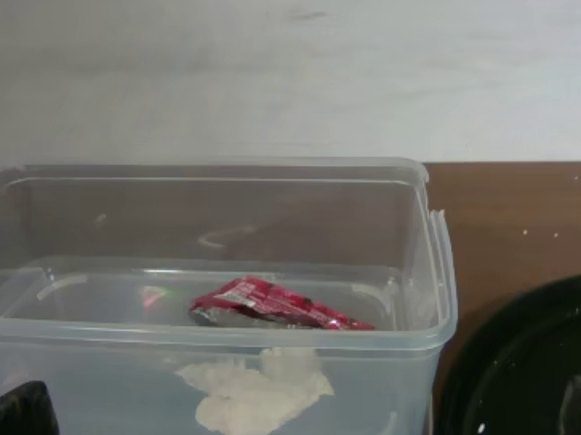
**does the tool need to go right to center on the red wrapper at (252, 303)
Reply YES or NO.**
NO.

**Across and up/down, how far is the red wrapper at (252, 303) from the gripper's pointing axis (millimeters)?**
left: 42, down: 143

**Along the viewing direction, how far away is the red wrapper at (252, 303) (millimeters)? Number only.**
373

